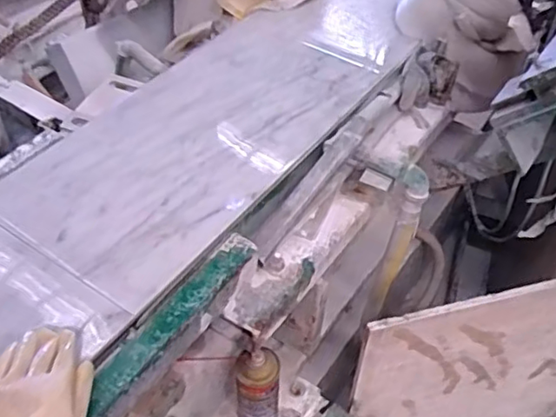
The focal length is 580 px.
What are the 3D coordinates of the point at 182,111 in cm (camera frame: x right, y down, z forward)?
(-13.6, -13.8, 85.0)

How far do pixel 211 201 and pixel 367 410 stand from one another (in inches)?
19.17

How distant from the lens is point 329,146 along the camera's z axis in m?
0.81

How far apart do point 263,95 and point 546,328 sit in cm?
60.6

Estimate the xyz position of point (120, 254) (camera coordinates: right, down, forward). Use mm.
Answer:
(-187, 55, 697)

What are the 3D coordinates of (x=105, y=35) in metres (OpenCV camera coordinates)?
(-0.291, -0.291, 1.012)

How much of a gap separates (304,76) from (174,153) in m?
0.26

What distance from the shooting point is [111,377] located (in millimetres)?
596

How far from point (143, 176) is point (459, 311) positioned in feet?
1.60

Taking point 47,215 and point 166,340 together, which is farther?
point 47,215

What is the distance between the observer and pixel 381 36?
1015mm

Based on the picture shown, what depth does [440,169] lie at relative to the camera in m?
1.04

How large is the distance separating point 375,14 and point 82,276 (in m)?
0.71

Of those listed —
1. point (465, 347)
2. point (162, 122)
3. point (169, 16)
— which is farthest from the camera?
point (169, 16)

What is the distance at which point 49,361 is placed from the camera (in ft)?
1.91

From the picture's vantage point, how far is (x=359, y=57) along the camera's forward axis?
38.33 inches

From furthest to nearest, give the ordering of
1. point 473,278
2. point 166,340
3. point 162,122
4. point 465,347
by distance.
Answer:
point 473,278
point 465,347
point 162,122
point 166,340

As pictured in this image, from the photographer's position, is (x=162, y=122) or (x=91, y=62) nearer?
(x=162, y=122)

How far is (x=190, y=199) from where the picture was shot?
0.76 meters

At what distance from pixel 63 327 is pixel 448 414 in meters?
0.78

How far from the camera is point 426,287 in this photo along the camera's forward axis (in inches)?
54.15

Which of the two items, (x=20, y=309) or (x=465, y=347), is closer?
(x=20, y=309)

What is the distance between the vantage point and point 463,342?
36.10 inches
